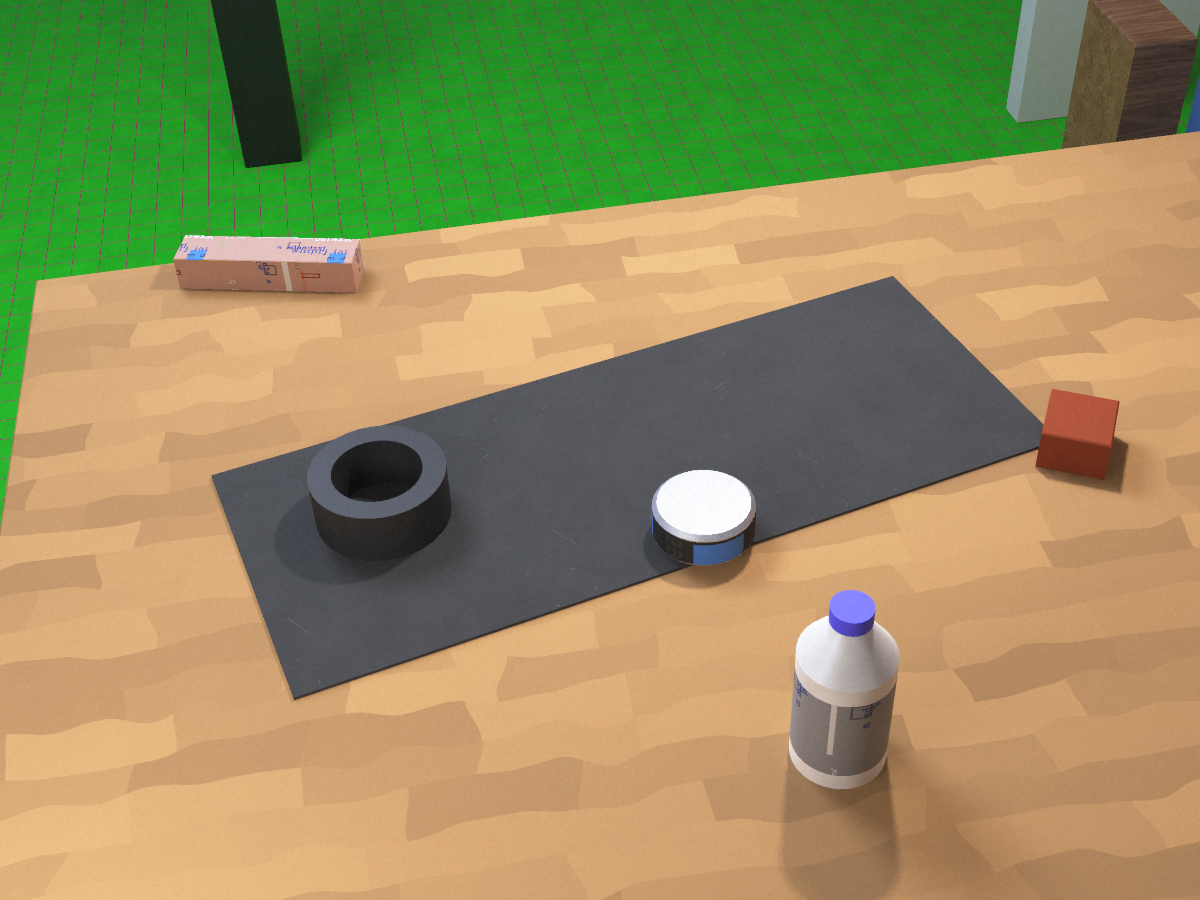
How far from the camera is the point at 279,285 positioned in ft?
5.20

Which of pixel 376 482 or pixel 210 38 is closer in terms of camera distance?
pixel 376 482

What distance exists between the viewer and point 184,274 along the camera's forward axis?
158.7 centimetres

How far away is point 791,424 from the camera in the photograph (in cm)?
140.6

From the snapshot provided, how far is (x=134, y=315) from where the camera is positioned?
1.57 m

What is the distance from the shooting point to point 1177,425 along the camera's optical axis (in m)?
1.39

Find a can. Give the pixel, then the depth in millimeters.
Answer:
[703, 517], 1270 millimeters

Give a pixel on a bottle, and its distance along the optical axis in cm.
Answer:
[843, 694], 104.6 cm

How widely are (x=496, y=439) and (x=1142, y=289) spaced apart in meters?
0.66

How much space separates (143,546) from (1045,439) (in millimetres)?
764

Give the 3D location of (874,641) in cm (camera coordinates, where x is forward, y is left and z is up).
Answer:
(104.7, -18.2, -12.7)

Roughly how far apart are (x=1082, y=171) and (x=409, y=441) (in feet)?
2.74

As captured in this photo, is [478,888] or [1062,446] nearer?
[478,888]

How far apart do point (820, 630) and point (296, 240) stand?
0.78 metres

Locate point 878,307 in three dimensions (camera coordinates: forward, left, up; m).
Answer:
(1.533, -0.270, 0.138)

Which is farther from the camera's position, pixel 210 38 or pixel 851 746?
pixel 210 38

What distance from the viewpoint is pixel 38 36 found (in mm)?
3607

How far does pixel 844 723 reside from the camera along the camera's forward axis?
1.06 m

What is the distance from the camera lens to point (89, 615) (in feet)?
4.14
